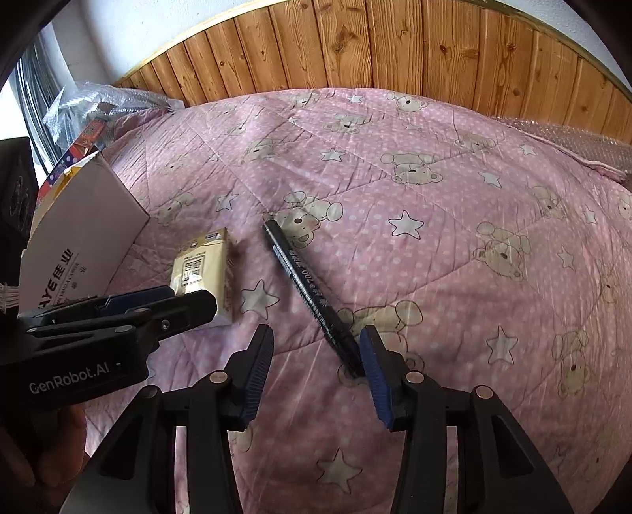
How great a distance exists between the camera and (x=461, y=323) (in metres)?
0.139

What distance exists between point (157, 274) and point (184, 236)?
0.159 ft

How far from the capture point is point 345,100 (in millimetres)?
338

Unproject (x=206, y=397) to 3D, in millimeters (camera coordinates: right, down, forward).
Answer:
(-34, 40, 62)

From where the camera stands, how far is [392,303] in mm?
156

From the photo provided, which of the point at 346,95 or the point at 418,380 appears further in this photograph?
the point at 346,95

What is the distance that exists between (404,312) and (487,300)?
66mm

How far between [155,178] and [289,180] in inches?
10.20

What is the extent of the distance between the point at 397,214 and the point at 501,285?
10.5 cm

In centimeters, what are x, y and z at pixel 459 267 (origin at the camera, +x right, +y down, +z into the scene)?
(10.8, -0.1, 16.1)

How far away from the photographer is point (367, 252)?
7.09 inches

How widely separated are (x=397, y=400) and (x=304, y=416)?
80mm

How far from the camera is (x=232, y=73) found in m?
0.409

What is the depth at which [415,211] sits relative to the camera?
194mm

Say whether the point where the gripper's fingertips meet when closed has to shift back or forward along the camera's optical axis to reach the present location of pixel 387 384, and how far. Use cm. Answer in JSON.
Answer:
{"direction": "back", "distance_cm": 5.2}

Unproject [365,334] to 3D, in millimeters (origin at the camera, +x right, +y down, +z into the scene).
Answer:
(25, 32, 116)

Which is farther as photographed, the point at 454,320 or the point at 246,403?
the point at 454,320

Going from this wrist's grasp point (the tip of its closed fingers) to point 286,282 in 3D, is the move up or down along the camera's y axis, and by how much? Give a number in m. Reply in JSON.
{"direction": "up", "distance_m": 0.026}

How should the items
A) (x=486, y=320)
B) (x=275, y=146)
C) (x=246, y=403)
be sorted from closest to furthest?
(x=246, y=403), (x=486, y=320), (x=275, y=146)

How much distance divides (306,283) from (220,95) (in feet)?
1.993

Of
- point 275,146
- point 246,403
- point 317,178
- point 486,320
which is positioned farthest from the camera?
point 275,146

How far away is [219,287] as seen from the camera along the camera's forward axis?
0.159 metres

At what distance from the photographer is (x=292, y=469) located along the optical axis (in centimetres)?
10.8

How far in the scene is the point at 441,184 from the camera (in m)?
0.207

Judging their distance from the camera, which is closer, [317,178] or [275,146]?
[317,178]

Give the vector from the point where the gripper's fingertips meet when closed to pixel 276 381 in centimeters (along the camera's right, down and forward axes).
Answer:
(-2.5, 3.4, 1.0)

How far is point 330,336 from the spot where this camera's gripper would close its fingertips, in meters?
0.018
